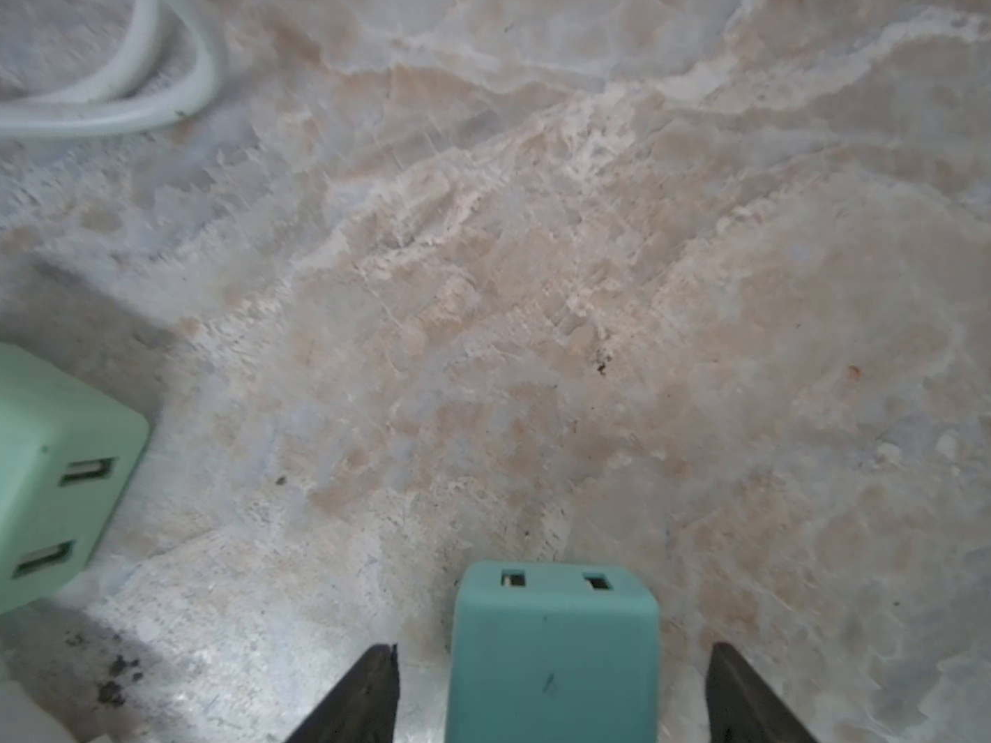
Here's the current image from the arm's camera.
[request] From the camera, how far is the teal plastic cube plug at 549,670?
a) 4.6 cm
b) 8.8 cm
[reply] b
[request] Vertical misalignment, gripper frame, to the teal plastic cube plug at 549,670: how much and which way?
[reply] Up: 0.7 cm.
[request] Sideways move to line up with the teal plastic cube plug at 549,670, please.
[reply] Right: 0.3 cm.
